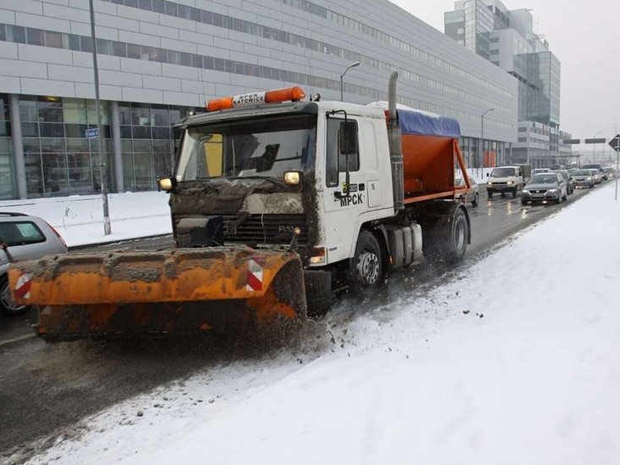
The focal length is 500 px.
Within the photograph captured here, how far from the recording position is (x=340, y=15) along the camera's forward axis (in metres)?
63.2

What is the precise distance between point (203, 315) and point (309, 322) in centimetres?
121

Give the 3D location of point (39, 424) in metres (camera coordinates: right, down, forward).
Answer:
(-2.24, 1.59, 4.08)

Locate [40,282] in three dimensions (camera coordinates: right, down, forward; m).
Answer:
(-2.65, 0.50, 4.86)

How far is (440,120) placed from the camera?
9948mm

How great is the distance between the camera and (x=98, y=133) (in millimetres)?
18721

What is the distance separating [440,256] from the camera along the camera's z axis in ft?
33.8

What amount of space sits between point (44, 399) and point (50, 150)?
3725 centimetres

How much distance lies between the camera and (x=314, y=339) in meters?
5.54

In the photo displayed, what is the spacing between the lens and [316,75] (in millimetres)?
59073

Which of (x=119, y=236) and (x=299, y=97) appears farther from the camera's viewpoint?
(x=119, y=236)

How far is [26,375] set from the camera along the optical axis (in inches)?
202

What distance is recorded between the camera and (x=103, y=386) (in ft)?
15.7

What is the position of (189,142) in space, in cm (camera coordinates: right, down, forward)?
(-161, -120, 667)

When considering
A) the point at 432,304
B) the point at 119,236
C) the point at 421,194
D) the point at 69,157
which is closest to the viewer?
the point at 432,304

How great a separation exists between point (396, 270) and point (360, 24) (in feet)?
214

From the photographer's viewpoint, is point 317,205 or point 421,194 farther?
point 421,194

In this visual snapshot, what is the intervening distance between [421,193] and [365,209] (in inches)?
140

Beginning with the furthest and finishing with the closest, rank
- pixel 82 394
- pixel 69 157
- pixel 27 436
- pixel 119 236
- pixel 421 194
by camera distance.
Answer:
pixel 69 157 → pixel 119 236 → pixel 421 194 → pixel 82 394 → pixel 27 436

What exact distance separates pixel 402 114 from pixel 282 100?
277 cm

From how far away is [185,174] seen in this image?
21.7 ft

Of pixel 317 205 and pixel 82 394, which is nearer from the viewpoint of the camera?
pixel 82 394

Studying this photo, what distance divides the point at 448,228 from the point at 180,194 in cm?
581
